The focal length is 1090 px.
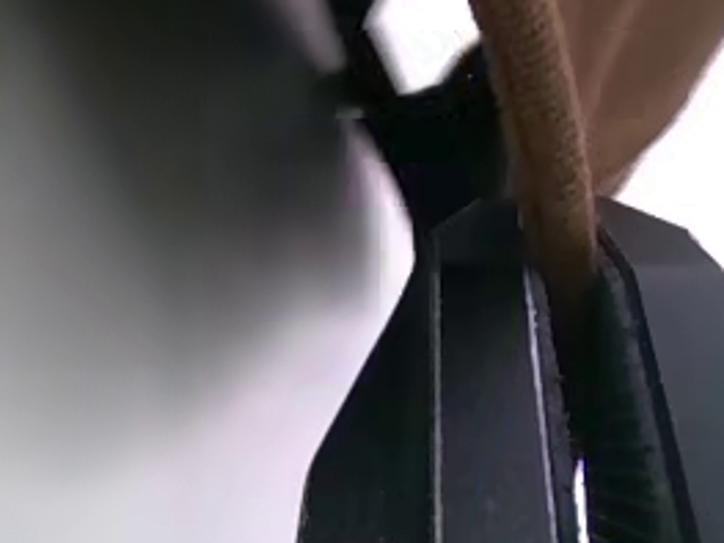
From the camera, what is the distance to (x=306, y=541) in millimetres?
64

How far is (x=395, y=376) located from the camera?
0.233 feet

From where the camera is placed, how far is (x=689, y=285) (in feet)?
0.241

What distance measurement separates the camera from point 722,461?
0.063 meters

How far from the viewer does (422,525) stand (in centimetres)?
6.2

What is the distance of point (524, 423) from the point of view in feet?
0.216

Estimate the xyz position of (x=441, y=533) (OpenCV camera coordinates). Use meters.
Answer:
(0.004, 0.014, 0.062)

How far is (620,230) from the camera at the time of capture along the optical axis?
79mm

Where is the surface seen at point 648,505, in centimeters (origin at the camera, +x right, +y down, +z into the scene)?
(1.7, 1.3, 6.5)

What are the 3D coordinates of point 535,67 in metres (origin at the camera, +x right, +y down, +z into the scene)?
(0.012, -0.015, 0.077)

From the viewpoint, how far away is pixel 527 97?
0.078 m

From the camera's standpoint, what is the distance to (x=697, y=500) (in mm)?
62
